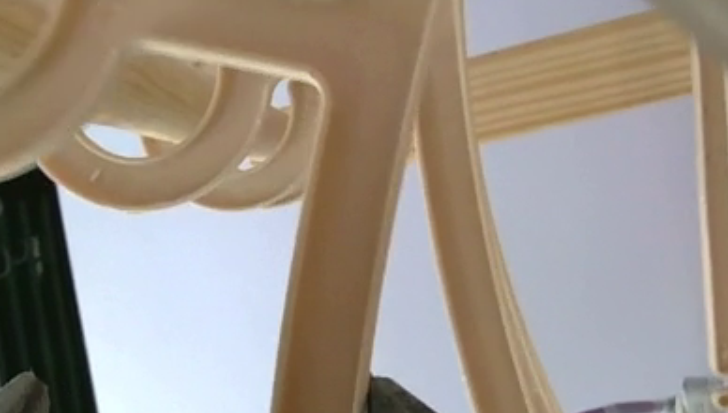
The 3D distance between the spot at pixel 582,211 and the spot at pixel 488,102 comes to 16.0 inches.
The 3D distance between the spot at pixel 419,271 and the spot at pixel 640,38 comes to 17.4 inches.
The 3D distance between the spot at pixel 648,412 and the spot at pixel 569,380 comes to 3.1 inches.
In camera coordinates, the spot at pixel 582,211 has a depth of 33.0 inches.
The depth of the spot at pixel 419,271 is 33.8 inches.
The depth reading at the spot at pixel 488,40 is 32.9 inches.
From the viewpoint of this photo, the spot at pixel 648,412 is 33.2 inches away.
